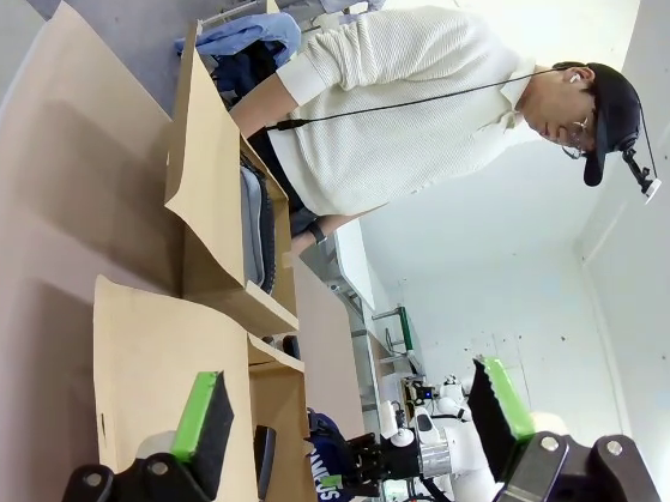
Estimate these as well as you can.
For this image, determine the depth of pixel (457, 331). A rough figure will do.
The camera sees pixel (457, 331) at a depth of 401 cm.
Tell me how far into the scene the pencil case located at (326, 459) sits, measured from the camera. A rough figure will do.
Measured from the camera, the pencil case located at (326, 459) is 69 cm away.
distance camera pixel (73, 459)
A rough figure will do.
The camera's distance to pixel (73, 459) comes out to 27 cm.
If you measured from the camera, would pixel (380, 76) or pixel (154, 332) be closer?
Checking pixel (380, 76) against pixel (154, 332), the one with less depth is pixel (154, 332).
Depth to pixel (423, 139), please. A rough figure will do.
The scene depth at pixel (423, 139) is 85 cm.
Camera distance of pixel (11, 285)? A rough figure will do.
From the viewpoint of this photo, pixel (11, 285) is 27 cm away.
